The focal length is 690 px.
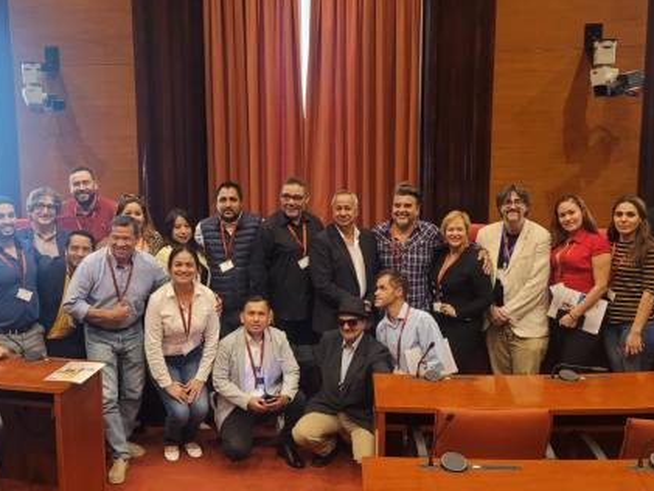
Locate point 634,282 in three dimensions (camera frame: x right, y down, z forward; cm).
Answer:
(159, 19, 372)

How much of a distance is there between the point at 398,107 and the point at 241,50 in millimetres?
1331

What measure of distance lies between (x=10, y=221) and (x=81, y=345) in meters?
0.85

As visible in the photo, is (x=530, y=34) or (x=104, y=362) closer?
(x=104, y=362)

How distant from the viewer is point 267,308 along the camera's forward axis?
3.84 meters

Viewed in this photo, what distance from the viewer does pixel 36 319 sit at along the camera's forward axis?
368 centimetres

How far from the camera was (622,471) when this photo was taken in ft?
7.53

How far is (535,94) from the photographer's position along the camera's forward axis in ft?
17.8

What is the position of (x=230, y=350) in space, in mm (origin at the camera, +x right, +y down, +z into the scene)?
(-548, 596, 3909)

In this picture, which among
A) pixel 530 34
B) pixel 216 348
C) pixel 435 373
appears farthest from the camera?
pixel 530 34

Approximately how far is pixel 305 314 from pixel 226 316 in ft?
1.59

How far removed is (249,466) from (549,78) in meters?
3.65

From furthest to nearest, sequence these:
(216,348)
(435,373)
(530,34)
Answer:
1. (530,34)
2. (216,348)
3. (435,373)

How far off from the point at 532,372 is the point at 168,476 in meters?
2.06

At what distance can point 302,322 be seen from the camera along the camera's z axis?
4.22 metres

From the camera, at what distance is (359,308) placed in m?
3.71

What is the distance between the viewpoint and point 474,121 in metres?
5.38

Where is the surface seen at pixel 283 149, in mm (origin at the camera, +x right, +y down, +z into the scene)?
(-355, -775, 5608)

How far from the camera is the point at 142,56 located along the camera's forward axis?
5.47 m

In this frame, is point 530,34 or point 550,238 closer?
point 550,238

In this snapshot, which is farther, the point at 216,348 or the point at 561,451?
the point at 216,348

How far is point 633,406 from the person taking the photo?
2897mm

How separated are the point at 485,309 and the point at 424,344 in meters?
0.44
